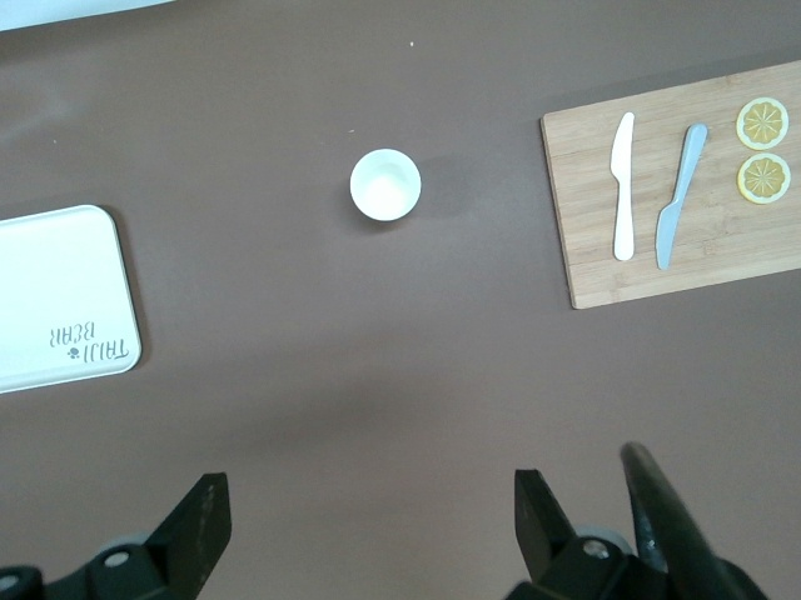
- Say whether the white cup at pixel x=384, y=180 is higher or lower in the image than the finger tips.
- Higher
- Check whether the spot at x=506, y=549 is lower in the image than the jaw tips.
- Yes
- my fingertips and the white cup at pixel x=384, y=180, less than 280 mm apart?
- No
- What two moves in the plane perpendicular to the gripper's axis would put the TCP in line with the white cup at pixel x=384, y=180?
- Left by 7 mm; up by 151 mm
